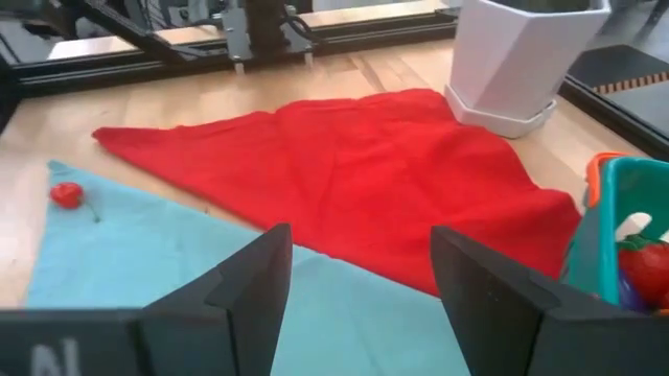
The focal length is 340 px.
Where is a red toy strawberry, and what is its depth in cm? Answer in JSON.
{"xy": [642, 252], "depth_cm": 24.3}
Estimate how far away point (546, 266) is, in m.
0.278
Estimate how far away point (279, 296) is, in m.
0.087
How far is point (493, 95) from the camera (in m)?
0.372
